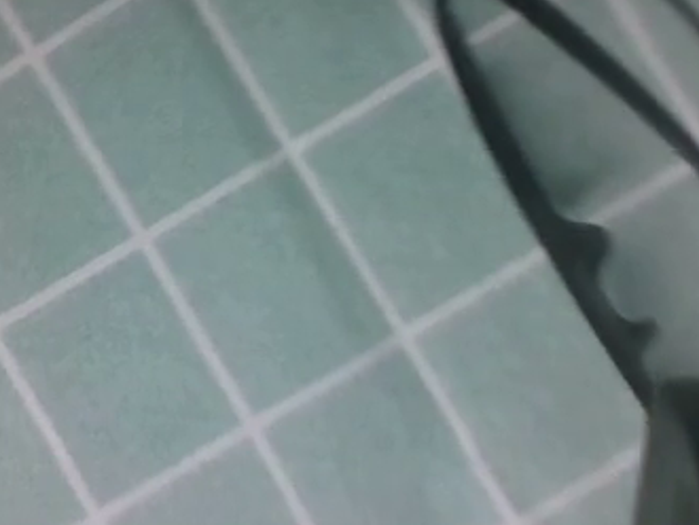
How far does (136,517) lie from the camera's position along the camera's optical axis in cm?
27.8

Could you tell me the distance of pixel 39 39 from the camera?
27.9cm

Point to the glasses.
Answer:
(562, 250)

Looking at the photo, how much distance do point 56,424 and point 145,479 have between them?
23 mm

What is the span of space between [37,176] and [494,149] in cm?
10.2

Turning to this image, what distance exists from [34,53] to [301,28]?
0.196ft

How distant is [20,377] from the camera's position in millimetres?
277

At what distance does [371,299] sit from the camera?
282 mm

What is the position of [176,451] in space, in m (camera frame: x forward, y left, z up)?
(0.279, 0.038, -0.042)

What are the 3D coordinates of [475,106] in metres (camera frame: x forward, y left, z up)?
(0.284, -0.028, 0.035)

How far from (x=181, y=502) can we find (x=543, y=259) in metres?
0.096

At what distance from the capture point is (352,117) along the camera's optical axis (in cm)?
28.2

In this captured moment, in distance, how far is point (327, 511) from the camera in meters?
0.280

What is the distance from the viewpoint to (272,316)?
0.280 m

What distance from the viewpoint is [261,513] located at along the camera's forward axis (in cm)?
27.9
